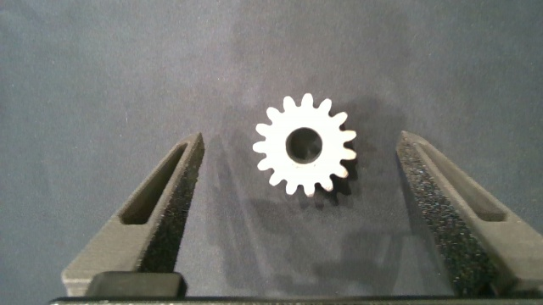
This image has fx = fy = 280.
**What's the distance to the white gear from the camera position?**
11.1 centimetres

